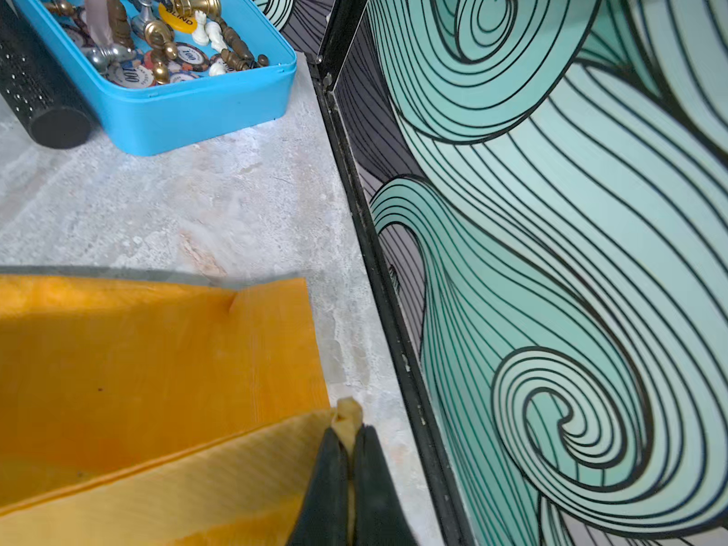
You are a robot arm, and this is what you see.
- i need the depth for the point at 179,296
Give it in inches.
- 8.4 inches
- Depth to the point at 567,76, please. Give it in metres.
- 0.202 metres
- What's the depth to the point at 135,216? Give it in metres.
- 0.231 metres
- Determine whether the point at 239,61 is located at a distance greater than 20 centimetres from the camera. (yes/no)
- Yes
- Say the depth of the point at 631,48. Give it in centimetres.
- 17.6 centimetres
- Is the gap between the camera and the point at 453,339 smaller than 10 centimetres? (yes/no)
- No
